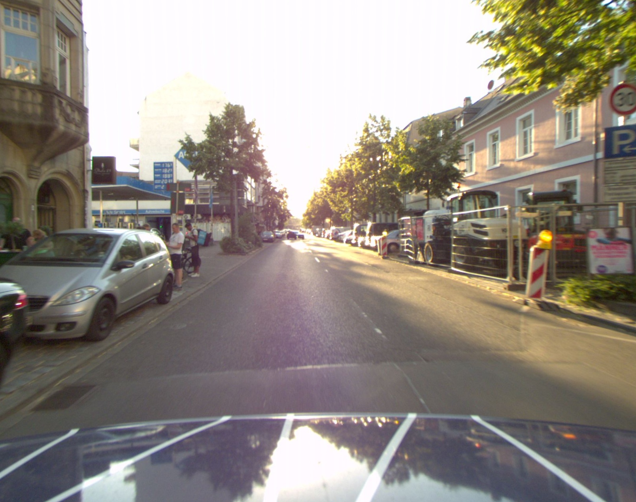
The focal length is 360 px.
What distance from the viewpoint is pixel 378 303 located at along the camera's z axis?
8051 millimetres

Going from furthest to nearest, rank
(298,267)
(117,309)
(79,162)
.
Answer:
(298,267), (79,162), (117,309)

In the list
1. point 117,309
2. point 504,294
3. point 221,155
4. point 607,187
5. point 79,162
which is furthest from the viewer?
point 221,155

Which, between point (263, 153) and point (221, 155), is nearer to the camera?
point (221, 155)

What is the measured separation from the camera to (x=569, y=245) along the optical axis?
30.4 feet

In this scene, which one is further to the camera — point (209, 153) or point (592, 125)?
point (209, 153)

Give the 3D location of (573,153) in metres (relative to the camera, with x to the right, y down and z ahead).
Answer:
(11.13, -4.32, 16.52)

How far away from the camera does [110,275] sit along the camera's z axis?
5245 millimetres

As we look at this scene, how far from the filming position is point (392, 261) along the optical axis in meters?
17.8

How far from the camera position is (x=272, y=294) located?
8.97m

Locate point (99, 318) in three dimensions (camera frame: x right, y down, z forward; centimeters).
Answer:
(-309, 95, 489)

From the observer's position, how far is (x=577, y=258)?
905cm

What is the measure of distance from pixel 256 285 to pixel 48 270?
20.7 feet

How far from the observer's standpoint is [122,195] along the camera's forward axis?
26765mm

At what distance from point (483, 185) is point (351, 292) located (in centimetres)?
1831

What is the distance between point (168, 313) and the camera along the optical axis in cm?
728

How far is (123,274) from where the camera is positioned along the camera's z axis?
5.37m

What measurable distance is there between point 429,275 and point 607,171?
6558 mm

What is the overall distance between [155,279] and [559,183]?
18141 mm

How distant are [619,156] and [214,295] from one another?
904cm

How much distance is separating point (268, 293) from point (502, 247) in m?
7.24

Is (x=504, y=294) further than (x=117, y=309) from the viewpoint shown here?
Yes

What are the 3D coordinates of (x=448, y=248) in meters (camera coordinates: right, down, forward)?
(4.85, -0.11, 14.01)
